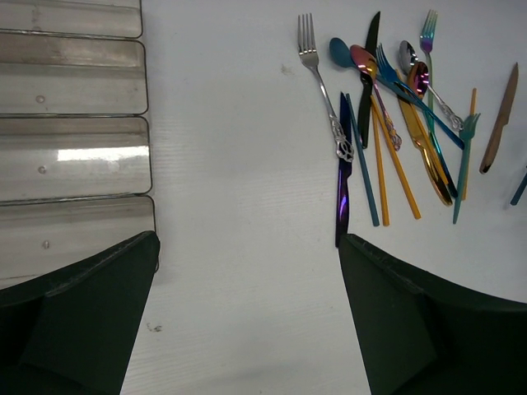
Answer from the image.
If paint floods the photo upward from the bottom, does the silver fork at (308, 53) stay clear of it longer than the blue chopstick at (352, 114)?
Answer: yes
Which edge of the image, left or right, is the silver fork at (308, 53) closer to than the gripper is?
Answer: right
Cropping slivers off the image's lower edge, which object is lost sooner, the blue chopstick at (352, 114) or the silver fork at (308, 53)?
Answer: the blue chopstick
